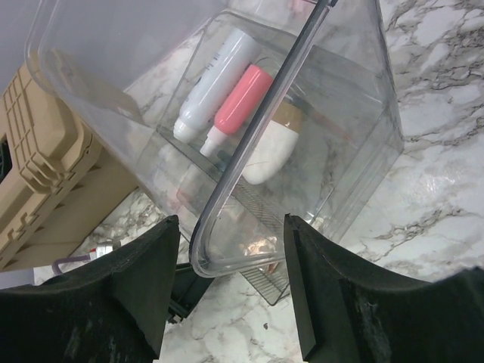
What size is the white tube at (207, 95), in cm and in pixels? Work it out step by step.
True size ≈ 14.7 cm
Edges: (178, 139), (248, 36)
Size in pixels = √((248 − 178)² + (139 − 36)²) = 125 px
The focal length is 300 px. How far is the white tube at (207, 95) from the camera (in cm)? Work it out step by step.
Depth = focal length × true size / size in pixels = 300 × 14.7 / 125 = 35.3 cm
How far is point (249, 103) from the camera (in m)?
0.352
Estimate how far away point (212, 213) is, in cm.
12.0
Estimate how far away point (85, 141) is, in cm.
43.2
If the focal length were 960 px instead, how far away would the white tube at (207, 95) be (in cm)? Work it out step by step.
Depth = focal length × true size / size in pixels = 960 × 14.7 / 125 = 112.9 cm
